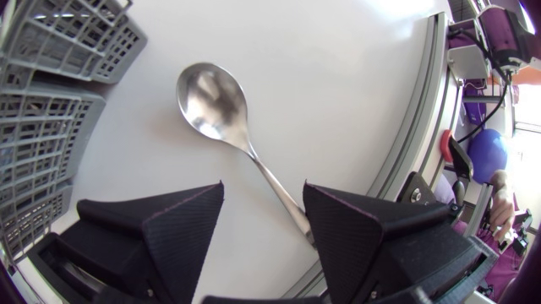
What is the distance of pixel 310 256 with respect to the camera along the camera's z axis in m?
0.172

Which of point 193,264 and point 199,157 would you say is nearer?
point 193,264

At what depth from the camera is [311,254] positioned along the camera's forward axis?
0.564 feet

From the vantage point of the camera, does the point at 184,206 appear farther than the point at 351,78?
No

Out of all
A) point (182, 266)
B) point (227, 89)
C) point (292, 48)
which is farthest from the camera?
point (292, 48)

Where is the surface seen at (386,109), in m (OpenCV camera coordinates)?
(0.131, -0.030, 0.170)

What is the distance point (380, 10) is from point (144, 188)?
31.0 cm

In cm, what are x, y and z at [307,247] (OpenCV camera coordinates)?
(4.6, 11.3, 17.0)

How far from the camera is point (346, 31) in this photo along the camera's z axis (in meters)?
0.152

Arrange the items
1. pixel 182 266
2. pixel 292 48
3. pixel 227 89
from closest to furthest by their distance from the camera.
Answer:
pixel 182 266 < pixel 227 89 < pixel 292 48

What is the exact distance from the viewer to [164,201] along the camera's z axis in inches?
2.38

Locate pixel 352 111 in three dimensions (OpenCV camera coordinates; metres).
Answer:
(0.082, -0.025, 0.161)

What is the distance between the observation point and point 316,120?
15.6 cm

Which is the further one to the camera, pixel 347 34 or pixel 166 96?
pixel 347 34

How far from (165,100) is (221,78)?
5.1 centimetres

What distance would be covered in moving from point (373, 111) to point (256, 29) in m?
0.133

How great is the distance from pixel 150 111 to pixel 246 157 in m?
0.085

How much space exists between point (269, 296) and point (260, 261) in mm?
69

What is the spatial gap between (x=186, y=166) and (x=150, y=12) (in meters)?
0.138

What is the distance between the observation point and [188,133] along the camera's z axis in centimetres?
13.8

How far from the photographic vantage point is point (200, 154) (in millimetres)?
141

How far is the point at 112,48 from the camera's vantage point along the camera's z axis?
86mm

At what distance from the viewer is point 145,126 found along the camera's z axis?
0.428 ft
